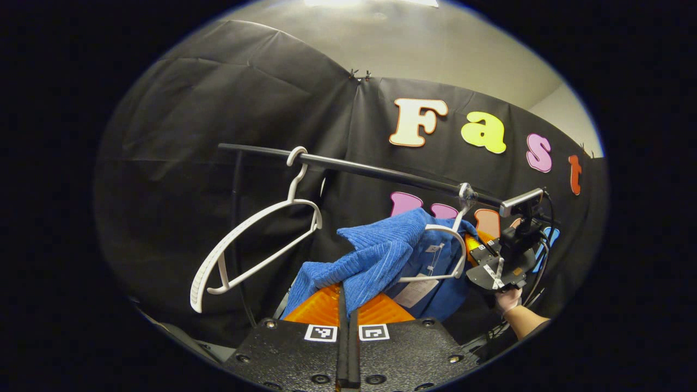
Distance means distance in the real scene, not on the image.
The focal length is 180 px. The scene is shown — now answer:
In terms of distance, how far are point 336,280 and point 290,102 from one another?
26.92 inches

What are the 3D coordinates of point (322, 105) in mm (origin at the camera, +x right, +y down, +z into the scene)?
(-118, -480, 683)

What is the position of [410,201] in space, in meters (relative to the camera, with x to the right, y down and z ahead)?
(0.264, 0.015, 0.696)

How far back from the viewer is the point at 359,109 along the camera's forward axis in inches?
31.59

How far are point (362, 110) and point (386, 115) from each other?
0.139m

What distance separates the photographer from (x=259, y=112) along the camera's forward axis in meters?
0.461

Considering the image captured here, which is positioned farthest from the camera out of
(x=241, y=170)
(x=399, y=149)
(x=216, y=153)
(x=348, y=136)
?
(x=348, y=136)

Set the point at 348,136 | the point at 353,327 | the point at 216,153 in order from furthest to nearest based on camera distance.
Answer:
the point at 348,136 → the point at 216,153 → the point at 353,327

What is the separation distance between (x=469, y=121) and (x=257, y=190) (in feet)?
3.090

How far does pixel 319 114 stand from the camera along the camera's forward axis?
0.694 meters

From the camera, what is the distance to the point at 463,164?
604 mm

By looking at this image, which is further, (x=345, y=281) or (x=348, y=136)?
(x=348, y=136)

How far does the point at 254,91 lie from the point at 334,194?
63.2 cm

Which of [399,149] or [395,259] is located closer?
[395,259]

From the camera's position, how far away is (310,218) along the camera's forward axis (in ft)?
2.703

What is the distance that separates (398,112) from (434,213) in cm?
55.2

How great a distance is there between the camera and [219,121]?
36.5 centimetres

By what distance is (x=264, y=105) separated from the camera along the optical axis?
0.467 m

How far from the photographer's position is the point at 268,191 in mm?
602

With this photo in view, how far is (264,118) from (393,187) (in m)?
0.601

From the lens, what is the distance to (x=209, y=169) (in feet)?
1.286

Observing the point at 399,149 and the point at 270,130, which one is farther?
the point at 399,149

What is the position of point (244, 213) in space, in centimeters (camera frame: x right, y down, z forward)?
(-36.3, 5.8, 52.9)
